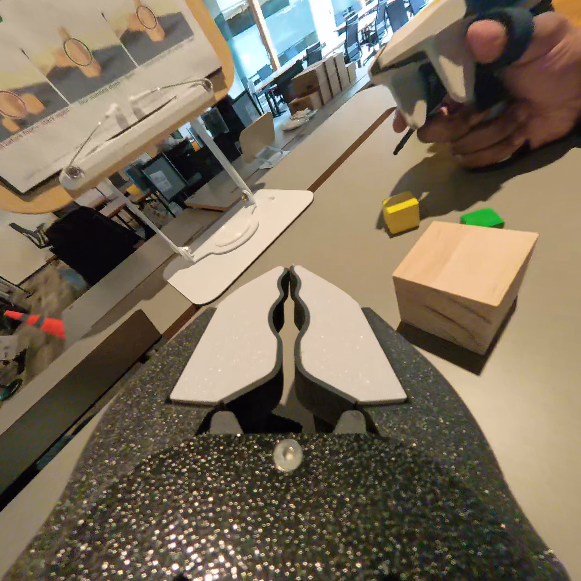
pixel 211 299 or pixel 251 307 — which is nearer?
pixel 251 307

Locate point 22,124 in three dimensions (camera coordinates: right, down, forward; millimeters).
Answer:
(-258, -160, 235)

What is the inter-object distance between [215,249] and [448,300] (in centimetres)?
29.9

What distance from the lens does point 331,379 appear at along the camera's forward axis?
0.070 m

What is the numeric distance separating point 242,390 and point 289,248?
0.238 m

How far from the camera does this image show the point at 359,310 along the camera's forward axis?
9.7 cm

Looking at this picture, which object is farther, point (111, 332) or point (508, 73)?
point (111, 332)

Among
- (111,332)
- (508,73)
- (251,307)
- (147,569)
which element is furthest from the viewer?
(111,332)

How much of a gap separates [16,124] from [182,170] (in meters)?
2.231

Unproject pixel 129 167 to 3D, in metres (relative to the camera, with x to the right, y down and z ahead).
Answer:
(-1.849, -1.414, 2.803)

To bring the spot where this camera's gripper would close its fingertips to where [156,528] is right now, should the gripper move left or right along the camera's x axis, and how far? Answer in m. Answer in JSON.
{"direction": "left", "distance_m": 0.022}

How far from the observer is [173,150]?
2.150 m

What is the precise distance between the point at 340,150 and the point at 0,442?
601 millimetres

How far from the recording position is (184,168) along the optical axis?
216.4 centimetres

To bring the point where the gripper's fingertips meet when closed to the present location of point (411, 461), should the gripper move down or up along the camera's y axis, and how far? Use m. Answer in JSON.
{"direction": "down", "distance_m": 0.044}

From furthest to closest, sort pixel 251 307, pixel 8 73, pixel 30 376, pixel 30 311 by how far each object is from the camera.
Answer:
pixel 30 311 → pixel 30 376 → pixel 8 73 → pixel 251 307

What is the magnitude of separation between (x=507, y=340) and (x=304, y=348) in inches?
5.42

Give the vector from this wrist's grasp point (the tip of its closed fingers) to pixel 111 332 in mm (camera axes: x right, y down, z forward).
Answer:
(-247, 67, 193)

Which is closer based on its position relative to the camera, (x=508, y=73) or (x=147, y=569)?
(x=147, y=569)

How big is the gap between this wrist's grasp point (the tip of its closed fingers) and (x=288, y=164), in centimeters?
41.0

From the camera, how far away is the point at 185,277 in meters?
0.343

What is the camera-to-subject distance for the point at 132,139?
27.5 centimetres

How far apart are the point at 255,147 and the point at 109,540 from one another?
207.8 centimetres

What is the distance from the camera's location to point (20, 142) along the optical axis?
0.236 meters

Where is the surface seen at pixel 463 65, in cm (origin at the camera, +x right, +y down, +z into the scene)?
(12.0, -15.6, 16.9)

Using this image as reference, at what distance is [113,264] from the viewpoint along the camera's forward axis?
7.114ft

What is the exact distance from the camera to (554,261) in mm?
159
